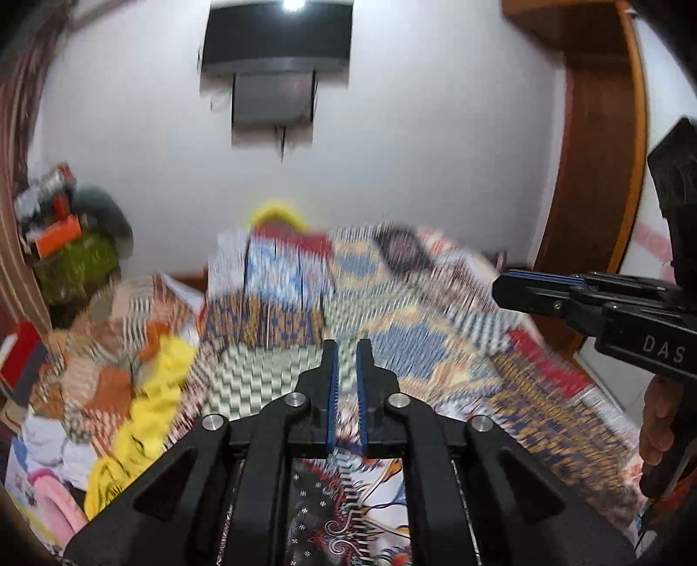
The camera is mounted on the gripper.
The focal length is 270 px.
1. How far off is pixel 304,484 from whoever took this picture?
About 23.1 cm from the camera.
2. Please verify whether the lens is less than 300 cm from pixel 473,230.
yes
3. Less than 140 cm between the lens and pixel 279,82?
yes
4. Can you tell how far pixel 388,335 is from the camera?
Somewhere near 45.4 cm.
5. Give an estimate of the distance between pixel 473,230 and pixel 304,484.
Looks like 185.7 cm.
